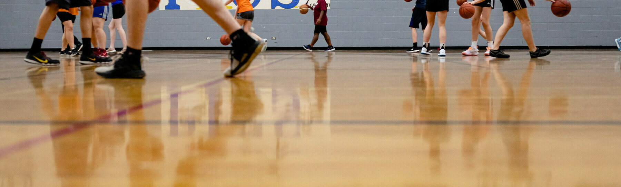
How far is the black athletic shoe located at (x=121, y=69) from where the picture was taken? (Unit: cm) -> around 350 cm
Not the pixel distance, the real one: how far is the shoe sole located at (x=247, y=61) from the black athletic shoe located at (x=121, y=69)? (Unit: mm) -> around 687 mm
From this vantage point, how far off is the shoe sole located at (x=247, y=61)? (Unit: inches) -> around 142 in
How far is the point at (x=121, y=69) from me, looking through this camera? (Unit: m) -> around 3.50 m
